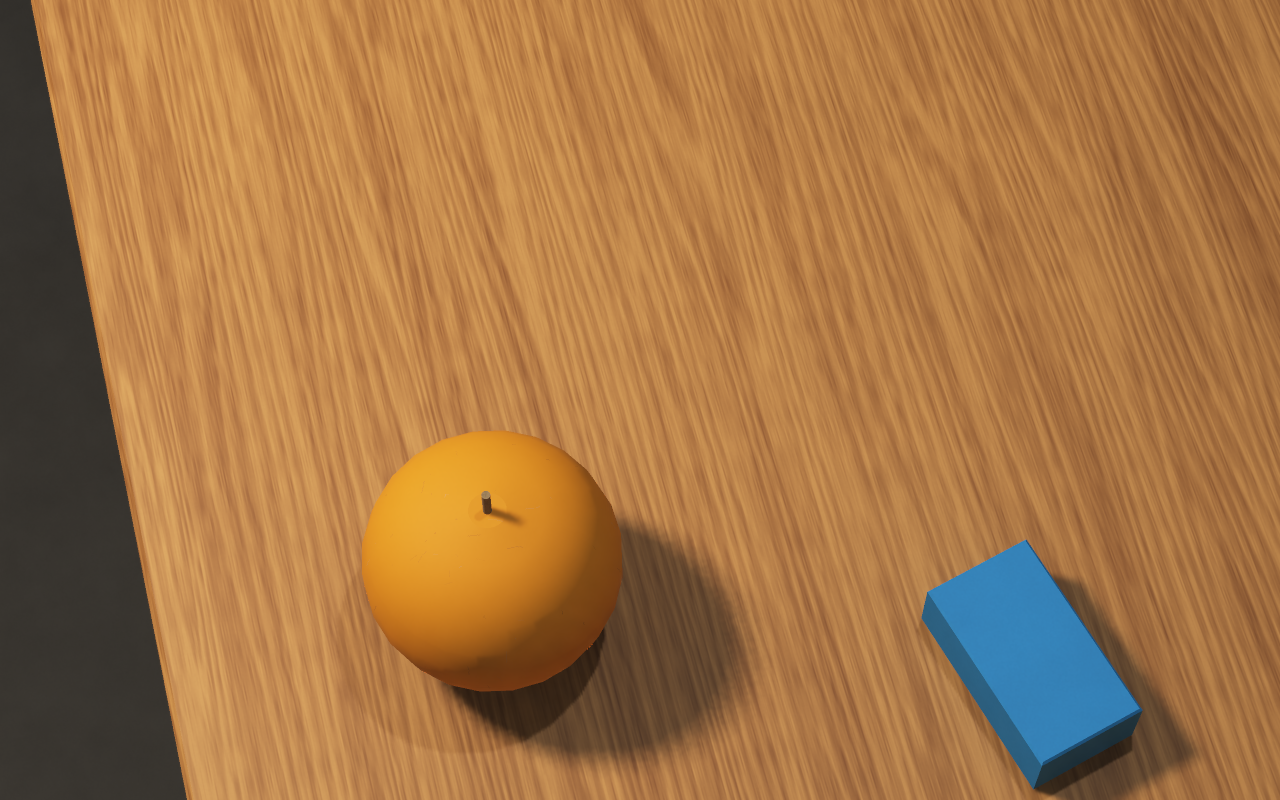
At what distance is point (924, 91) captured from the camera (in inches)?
37.73

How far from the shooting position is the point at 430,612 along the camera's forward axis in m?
0.814

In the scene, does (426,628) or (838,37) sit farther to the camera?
(838,37)

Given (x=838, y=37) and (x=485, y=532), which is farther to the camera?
(x=838, y=37)

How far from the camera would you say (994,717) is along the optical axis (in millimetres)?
852

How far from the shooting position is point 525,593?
811 mm

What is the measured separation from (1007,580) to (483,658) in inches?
6.18

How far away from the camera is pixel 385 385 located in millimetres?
909

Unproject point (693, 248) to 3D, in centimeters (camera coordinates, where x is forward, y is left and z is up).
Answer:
(93.2, -1.7, 4.8)

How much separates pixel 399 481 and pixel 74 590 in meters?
0.803

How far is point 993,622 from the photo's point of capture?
0.851 metres

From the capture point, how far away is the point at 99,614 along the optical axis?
1588mm

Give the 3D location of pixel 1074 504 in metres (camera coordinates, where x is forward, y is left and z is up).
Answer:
(0.892, -0.132, -0.032)

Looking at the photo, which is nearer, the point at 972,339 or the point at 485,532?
the point at 485,532

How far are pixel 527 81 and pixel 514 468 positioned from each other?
185 millimetres

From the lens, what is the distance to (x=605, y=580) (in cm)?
82.7

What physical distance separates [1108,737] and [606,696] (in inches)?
5.76
